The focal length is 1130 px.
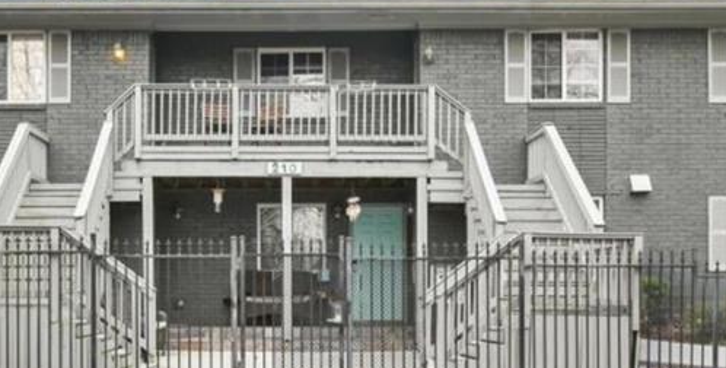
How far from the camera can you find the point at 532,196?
17.9m

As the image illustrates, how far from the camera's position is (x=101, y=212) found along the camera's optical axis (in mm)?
16293

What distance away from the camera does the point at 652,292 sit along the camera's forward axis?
17.7 m

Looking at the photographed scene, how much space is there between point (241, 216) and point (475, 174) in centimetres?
498

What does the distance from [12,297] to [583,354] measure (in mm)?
6096

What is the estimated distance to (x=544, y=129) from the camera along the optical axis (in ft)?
58.8

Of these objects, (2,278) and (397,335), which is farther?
(397,335)

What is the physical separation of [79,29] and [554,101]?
26.5 feet

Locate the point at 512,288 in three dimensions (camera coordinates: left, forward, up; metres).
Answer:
(-1.62, 12.55, -1.14)

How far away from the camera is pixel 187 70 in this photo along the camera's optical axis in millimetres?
19967

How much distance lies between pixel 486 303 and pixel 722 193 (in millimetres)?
8171

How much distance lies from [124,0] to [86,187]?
3.90 m

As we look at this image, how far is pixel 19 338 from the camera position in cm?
1191

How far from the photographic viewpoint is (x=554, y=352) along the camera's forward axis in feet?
39.6

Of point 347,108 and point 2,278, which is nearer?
point 2,278

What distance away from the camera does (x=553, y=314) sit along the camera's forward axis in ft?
39.7

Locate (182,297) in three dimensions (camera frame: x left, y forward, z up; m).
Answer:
(3.18, 19.82, -1.99)

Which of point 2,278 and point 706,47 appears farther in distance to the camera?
point 706,47

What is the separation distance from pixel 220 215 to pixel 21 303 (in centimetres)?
824

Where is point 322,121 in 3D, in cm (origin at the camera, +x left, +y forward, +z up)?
(67, 1876, 102)

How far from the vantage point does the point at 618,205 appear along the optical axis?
19232mm
